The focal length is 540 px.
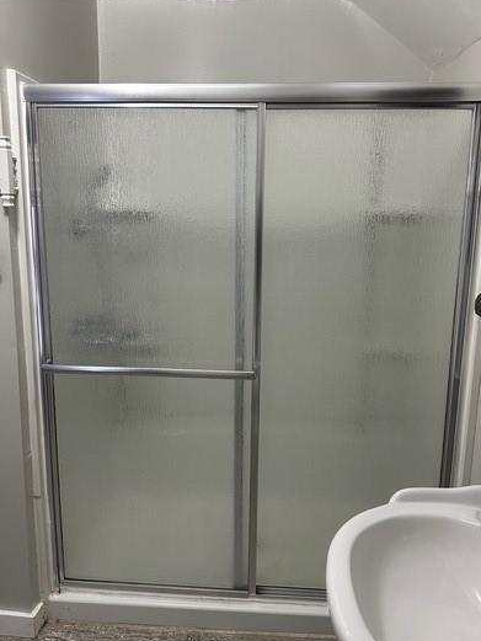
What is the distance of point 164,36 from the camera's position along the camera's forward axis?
2.29 metres

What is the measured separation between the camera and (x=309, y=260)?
1.73m

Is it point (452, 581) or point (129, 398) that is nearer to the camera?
point (452, 581)

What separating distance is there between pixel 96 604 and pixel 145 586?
0.59 ft

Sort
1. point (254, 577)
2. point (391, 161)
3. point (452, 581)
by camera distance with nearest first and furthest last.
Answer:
1. point (452, 581)
2. point (391, 161)
3. point (254, 577)

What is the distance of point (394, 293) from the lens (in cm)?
172

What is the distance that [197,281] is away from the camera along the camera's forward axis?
178 centimetres

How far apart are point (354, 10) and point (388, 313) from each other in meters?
1.33

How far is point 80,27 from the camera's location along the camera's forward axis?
7.01ft

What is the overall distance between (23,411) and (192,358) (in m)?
0.58

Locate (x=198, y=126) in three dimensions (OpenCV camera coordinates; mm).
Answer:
(-128, -599, 1683)

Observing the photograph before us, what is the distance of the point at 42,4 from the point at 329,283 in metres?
1.32

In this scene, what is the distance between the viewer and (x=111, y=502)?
6.47 feet

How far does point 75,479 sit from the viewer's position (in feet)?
6.43

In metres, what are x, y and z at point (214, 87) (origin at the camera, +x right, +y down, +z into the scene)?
(-0.08, -0.69, 1.61)

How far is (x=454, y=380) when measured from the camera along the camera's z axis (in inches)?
68.6

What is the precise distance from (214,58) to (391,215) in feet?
3.78

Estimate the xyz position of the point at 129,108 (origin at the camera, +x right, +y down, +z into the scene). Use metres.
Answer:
(-0.34, -0.65, 1.68)

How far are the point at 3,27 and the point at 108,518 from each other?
1.62 meters

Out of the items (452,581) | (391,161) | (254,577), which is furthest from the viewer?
(254,577)

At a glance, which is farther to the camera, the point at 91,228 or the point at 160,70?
the point at 160,70

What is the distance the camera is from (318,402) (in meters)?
1.81

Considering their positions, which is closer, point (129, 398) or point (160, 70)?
point (129, 398)
